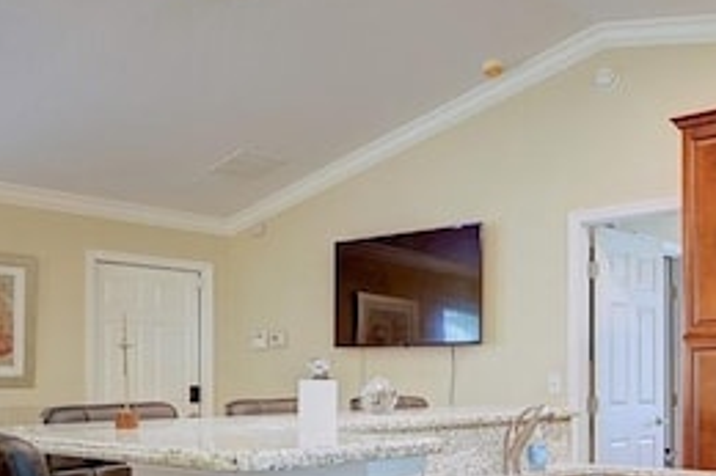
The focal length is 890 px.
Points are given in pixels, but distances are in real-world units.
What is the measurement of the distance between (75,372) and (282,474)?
474cm

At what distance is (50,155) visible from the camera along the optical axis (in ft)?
18.4

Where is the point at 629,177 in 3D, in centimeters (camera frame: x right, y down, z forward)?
(151, -32, 497)

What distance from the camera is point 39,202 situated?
6096mm

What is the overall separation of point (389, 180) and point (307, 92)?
1078 mm

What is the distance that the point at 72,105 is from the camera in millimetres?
5037

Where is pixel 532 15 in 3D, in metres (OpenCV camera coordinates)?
(0.93, -1.15, 4.89)

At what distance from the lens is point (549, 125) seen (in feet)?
17.7

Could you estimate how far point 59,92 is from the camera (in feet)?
16.0

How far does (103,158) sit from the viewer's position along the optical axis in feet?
18.8

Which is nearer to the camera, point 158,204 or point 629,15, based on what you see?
point 629,15

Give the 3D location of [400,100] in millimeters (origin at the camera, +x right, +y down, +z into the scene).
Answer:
(276, -819, 5671)

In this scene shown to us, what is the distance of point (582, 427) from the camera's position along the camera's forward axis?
16.2 feet

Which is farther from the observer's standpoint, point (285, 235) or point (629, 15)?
point (285, 235)

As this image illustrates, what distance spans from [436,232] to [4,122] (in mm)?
2575

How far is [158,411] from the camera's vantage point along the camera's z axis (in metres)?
5.14

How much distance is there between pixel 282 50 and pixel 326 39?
9.3 inches

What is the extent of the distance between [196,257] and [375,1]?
3.01 metres

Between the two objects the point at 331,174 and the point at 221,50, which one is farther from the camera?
the point at 331,174

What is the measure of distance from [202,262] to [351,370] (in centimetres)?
156

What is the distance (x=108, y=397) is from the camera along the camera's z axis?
630cm
